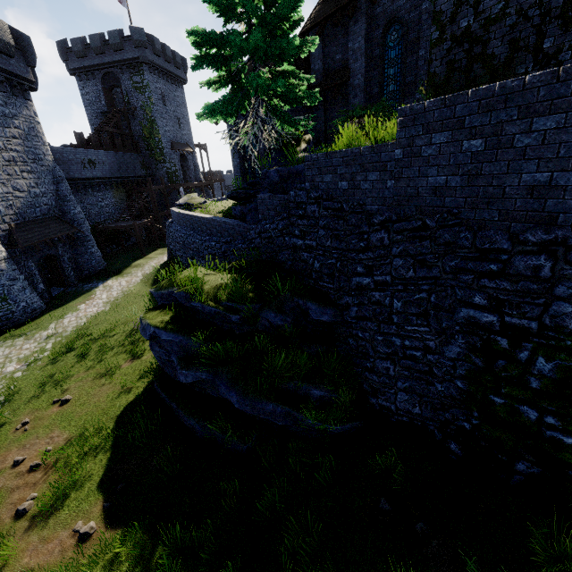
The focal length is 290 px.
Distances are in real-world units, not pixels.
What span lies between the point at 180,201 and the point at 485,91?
873 inches

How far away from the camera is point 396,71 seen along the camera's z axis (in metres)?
12.8

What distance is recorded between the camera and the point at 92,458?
796 centimetres

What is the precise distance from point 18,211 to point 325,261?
70.4ft

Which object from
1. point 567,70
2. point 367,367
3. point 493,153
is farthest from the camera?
point 367,367

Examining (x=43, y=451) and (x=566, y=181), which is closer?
(x=566, y=181)

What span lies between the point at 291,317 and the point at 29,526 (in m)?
7.70

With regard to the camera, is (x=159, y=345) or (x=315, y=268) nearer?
(x=315, y=268)

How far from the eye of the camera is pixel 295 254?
9.27m

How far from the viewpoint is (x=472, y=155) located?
16.0 feet

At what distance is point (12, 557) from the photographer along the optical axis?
19.5 ft

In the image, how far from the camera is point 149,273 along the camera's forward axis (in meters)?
22.3

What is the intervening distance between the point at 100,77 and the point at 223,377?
1793 inches

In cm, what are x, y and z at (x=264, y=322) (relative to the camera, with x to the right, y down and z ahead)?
(-63, 104, 821)

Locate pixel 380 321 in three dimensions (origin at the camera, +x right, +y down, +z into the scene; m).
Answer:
(2.30, 0.86, 6.98)

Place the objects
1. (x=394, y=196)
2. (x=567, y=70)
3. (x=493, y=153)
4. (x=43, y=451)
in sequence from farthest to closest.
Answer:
(x=43, y=451), (x=394, y=196), (x=493, y=153), (x=567, y=70)

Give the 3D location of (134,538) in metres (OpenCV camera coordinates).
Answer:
(-3.21, 5.35, 6.06)

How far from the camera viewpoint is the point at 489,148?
4656mm

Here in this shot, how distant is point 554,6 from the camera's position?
262 inches

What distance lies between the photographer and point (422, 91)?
32.7 ft

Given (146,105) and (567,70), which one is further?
(146,105)

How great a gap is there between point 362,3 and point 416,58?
3961 millimetres

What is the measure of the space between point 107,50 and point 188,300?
1656 inches
